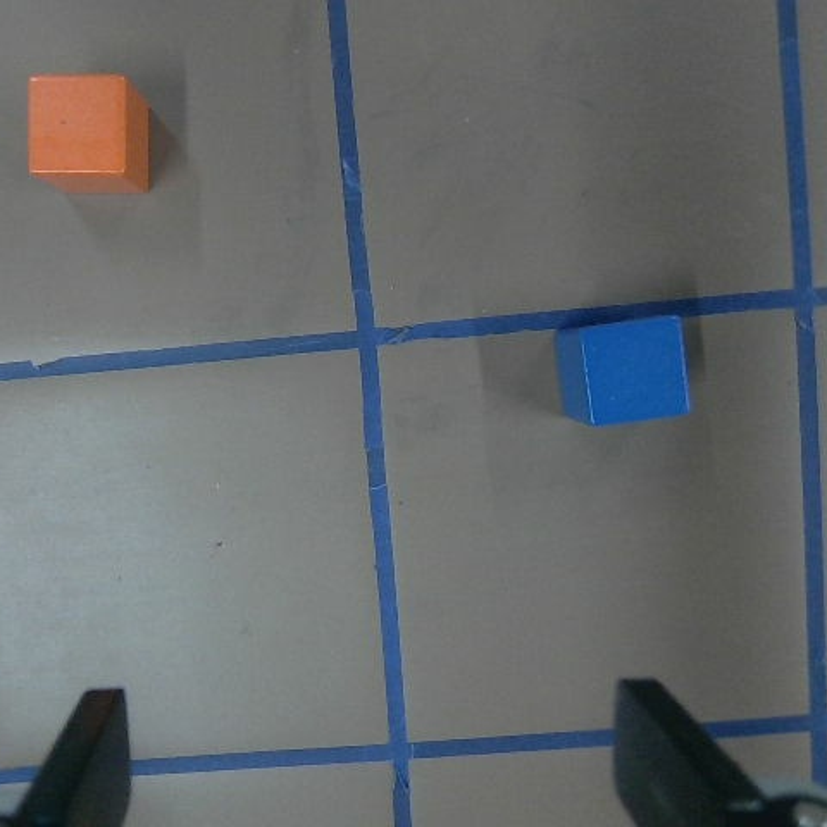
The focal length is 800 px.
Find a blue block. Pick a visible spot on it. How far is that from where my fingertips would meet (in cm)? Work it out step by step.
Where the fingertips would meet: pixel (365, 702), depth: about 16.0 cm
Blue block: pixel (622, 371), depth: about 39.3 cm
Forward = object depth - fingertip depth = 39.3 - 16.0 = 23.3 cm
Right of the fingertips: about 14.3 cm
Down from the fingertips: about -7.8 cm
Straight-line distance = sqrt(forward^2 + right^2 + down^2) = sqrt(23.3^2 + 14.3^2 + (-7.8)^2) = 28.4 cm
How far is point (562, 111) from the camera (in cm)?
43.1
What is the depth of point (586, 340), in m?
0.39
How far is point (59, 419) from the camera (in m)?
0.46
